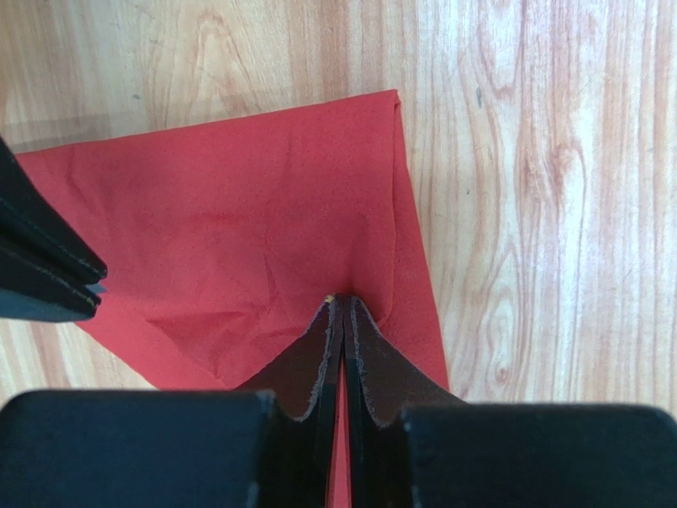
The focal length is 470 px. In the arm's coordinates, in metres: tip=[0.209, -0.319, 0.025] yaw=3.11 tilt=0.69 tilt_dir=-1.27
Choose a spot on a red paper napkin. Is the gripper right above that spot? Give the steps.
Red paper napkin: at (244, 215)
Where the gripper would land: (357, 293)
Gap right in the picture ≈ -0.038 m
Gap up in the picture ≈ 0.028 m
Picture right, in the arm's axes = (cos(yaw), sin(yaw)) = (cos(3.11), sin(3.11)) = (-1.000, 0.032)
Picture up, in the arm's axes = (-sin(yaw), cos(yaw)) = (-0.032, -1.000)
Move = gap right * picture right + gap up * picture up = -0.038 * (-1.000, 0.032) + 0.028 * (-0.032, -1.000) = (0.037, -0.029) m
New position = tip + move = (0.209, -0.319) + (0.037, -0.029) = (0.246, -0.348) m
Distance to move = sqrt(0.037^2 + (-0.029)^2) = 0.047 m
Lined up (within 0.02 m)? 0.047 >= 0.02, so no
